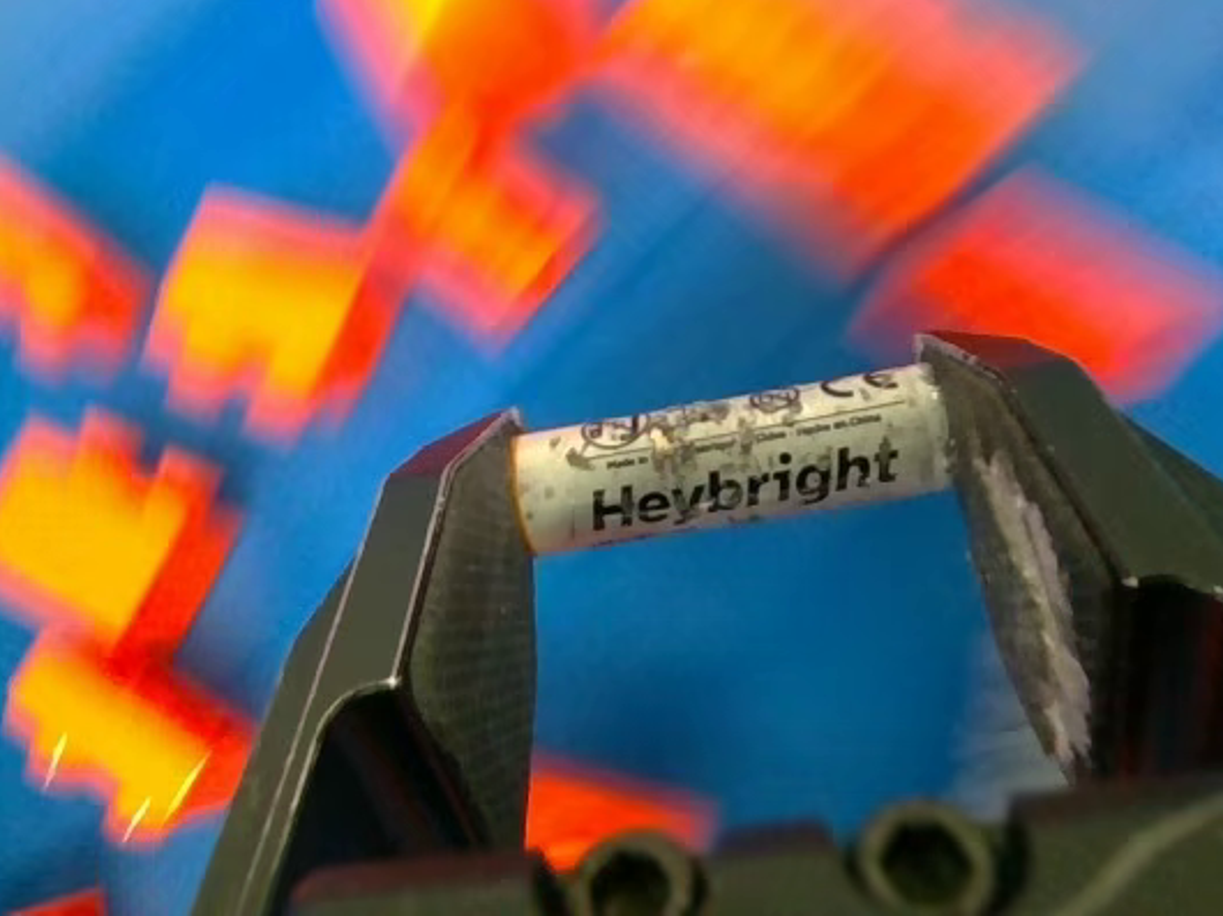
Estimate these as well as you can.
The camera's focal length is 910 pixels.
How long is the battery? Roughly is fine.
About 0.04 meters.

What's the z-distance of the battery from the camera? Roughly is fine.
The battery sits about 0.09 meters away.

